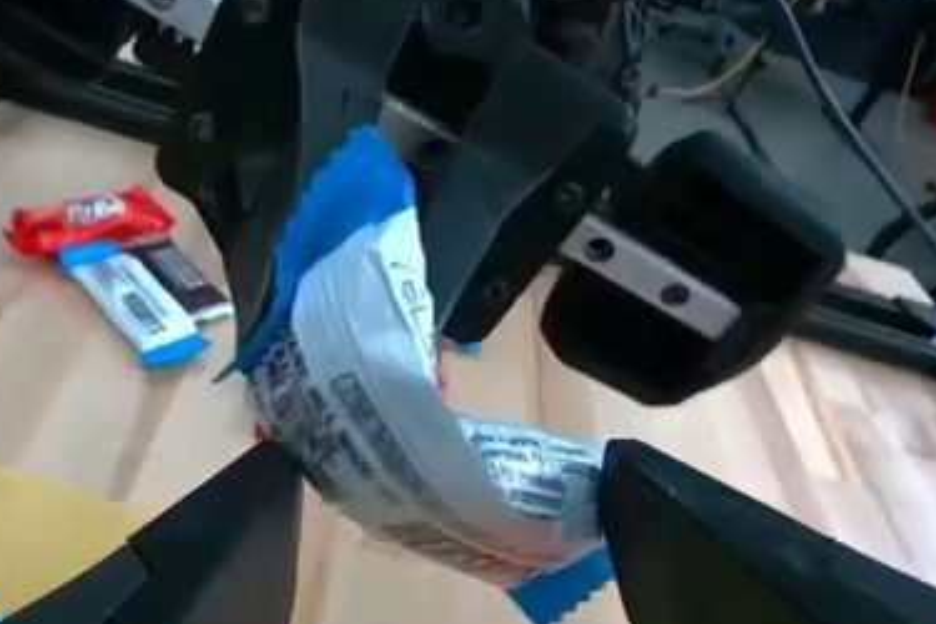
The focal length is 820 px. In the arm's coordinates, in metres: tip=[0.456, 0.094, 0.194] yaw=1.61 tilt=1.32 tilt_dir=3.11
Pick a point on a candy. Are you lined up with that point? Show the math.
Candy: pixel (390, 403)
Where the gripper would land if lowered vertically: (476, 487)
Gap right in the picture ≈ -0.016 m
Gap up in the picture ≈ -0.006 m (as if seen from straight overhead; perspective puts the point's pixel above the landing spot)
Picture right, in the arm's axes = (cos(yaw), sin(yaw)) = (cos(1.61), sin(1.61)) = (-0.039, 0.999)
Picture up, in the arm's axes = (-sin(yaw), cos(yaw)) = (-0.999, -0.039)
Move = gap right * picture right + gap up * picture up = -0.016 * (-0.039, 0.999) + (-0.006) * (-0.999, -0.039) = (0.007, -0.016) m
New position = tip + move = (0.456, 0.094) + (0.007, -0.016) = (0.463, 0.078) m
Length of the move = sqrt(0.007^2 + (-0.016)^2) = 0.017 m
Lined up (within 0.02 m)? 0.017 < 0.02, so yes
